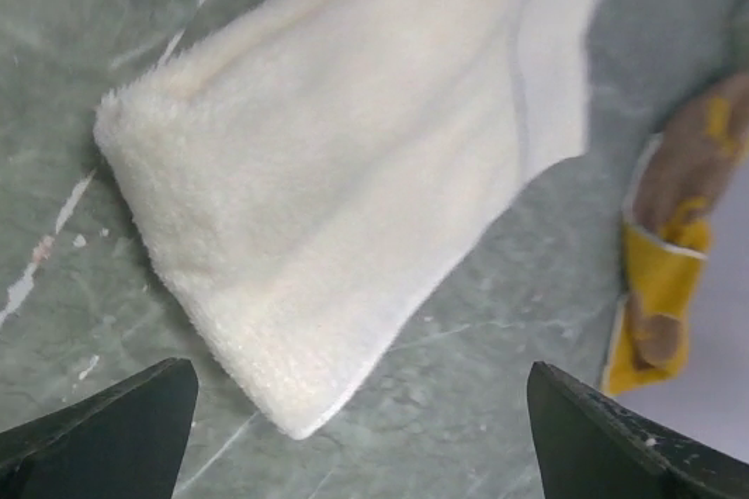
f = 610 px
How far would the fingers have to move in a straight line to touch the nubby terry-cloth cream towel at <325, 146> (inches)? 5.1 inches
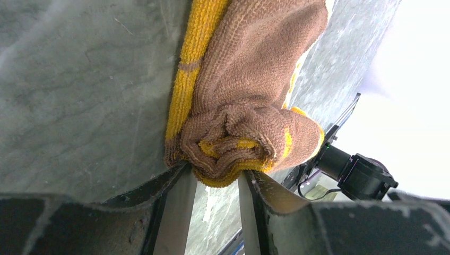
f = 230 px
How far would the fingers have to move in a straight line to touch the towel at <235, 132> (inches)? 1.4 inches
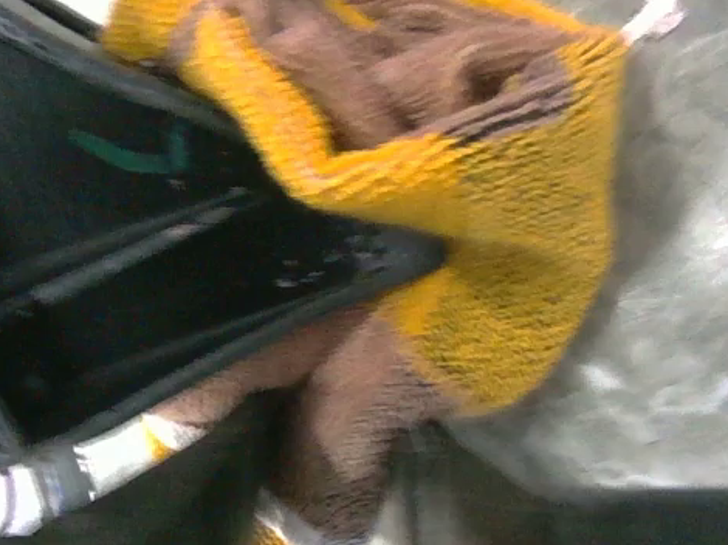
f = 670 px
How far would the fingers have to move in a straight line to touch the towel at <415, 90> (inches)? 3.1 inches
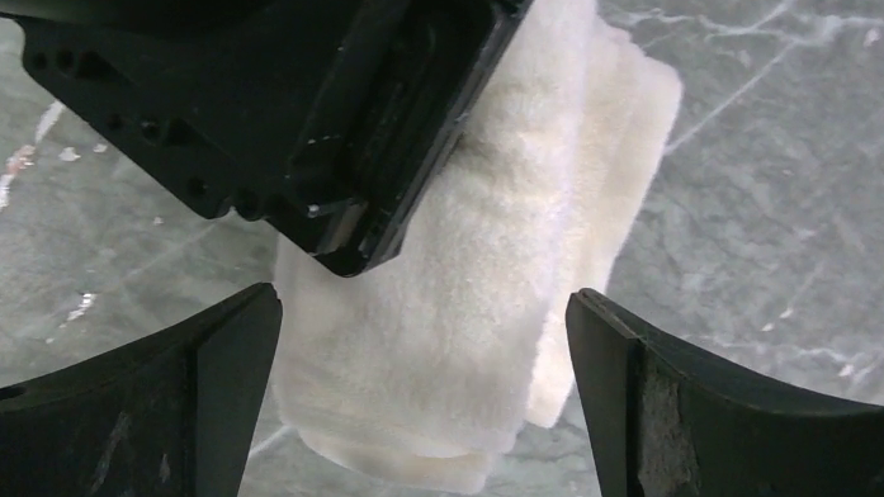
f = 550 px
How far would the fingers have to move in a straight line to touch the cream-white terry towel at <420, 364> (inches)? 0.9 inches
